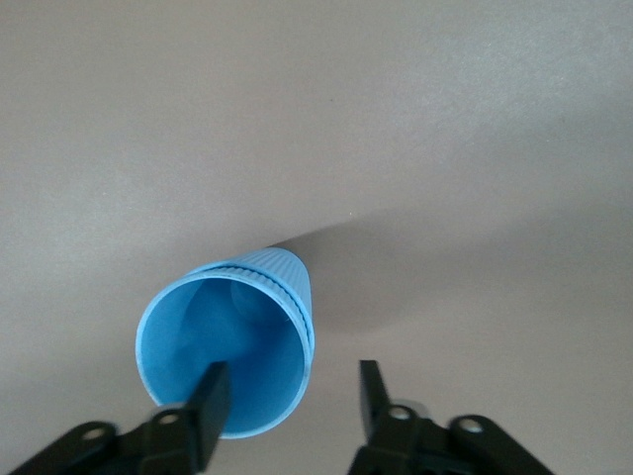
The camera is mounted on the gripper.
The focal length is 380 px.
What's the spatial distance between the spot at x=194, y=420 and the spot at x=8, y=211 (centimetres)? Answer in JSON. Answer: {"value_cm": 28.8}
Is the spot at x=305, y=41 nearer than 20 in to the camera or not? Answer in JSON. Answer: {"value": true}
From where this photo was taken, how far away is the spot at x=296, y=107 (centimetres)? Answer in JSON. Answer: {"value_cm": 26.9}
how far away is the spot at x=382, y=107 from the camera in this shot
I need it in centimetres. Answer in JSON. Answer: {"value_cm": 26.5}
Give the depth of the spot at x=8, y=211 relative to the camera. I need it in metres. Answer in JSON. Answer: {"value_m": 0.301}
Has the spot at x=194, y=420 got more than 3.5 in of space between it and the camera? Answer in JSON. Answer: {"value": true}
